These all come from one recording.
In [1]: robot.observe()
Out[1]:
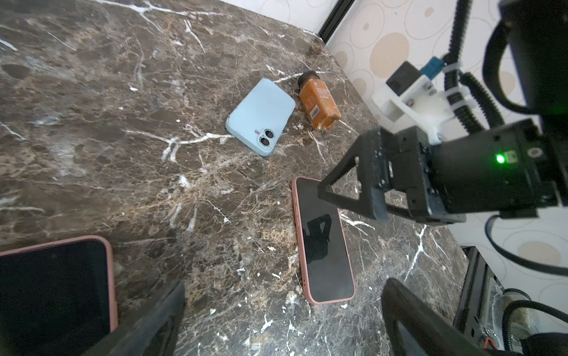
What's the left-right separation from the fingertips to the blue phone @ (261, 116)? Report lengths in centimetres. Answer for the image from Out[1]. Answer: That's 2.7 cm to the left.
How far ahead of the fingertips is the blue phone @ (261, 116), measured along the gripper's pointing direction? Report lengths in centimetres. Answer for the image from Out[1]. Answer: 25.1 cm ahead.
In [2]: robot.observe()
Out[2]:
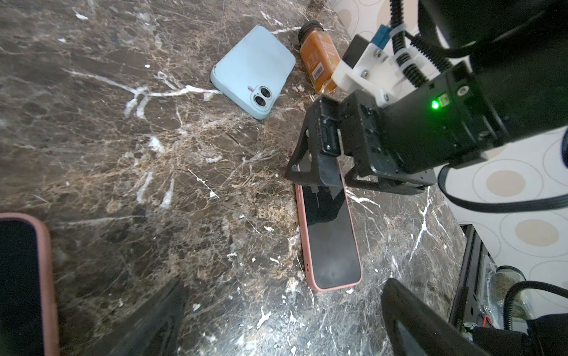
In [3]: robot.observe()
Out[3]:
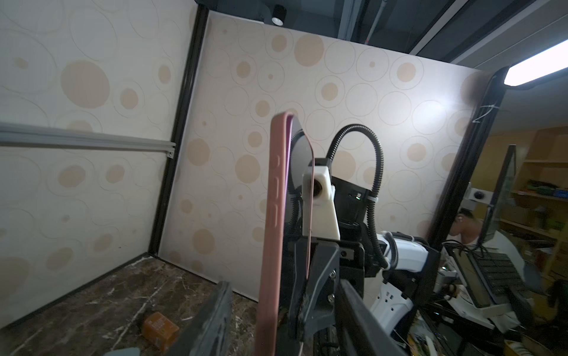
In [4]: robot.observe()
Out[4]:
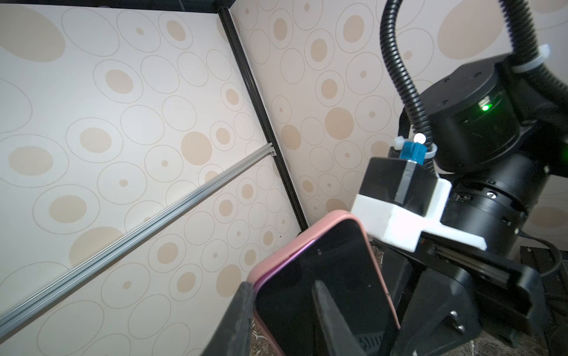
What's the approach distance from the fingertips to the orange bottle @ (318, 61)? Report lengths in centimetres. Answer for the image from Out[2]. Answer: 29.1 cm more.
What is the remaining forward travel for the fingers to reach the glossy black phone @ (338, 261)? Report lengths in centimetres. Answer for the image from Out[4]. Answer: Approximately 1.8 cm.
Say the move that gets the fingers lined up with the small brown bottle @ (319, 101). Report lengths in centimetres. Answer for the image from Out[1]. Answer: Slide 7.4 cm to the right and 4.2 cm up.
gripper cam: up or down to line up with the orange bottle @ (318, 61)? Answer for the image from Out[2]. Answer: Up in the wrist-cam view.
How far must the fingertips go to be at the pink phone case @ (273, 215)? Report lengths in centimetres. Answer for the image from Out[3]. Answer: It's 3.5 cm.
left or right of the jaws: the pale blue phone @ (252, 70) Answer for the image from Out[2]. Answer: I'm going with left.
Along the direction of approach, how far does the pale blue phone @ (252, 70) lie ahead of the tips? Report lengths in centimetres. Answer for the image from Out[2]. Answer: 21.4 cm ahead.
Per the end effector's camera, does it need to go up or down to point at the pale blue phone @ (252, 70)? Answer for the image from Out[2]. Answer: Shift up.
